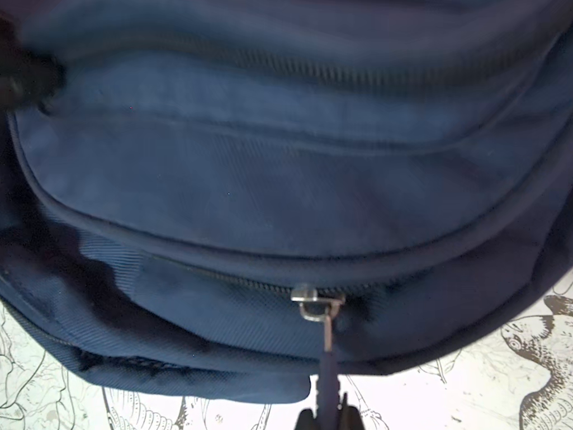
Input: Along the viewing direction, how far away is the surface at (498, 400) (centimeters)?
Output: Estimated at 18.8cm.
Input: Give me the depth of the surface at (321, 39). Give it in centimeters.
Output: It's about 7.3cm away.
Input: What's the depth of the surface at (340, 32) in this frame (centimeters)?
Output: It's roughly 7.3cm from the lens.
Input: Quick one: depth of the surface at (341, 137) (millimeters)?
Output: The depth is 80mm.
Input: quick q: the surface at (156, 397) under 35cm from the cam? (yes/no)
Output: yes
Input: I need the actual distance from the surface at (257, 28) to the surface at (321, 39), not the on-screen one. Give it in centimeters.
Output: Around 1.4cm, point to point.
